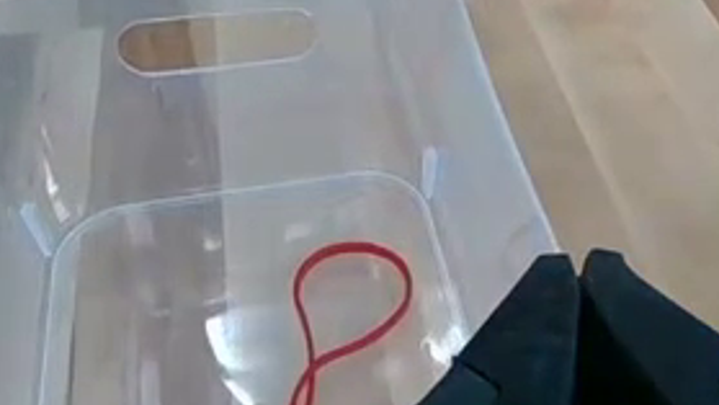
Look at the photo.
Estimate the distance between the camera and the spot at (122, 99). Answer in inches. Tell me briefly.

Approximately 10.9 inches.

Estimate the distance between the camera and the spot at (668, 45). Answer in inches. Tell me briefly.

Approximately 13.7 inches.

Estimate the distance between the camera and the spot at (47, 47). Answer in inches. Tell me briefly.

Approximately 9.9 inches.

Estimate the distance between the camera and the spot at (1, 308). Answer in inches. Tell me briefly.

Approximately 10.7 inches.

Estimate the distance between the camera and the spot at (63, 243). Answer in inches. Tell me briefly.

Approximately 11.3 inches.

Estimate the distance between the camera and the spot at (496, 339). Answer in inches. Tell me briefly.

Approximately 3.0 inches.

